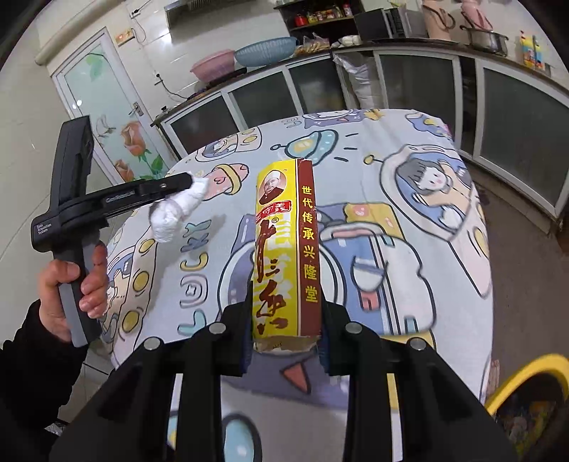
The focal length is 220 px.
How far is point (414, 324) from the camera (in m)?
0.167
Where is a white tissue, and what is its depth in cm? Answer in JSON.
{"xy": [166, 215], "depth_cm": 18.7}
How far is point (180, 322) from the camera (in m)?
0.249
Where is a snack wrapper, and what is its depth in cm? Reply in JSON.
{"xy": [287, 315], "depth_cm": 8.3}
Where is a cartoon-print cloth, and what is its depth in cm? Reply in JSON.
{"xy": [404, 242], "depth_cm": 23.2}
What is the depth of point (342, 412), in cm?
13.3
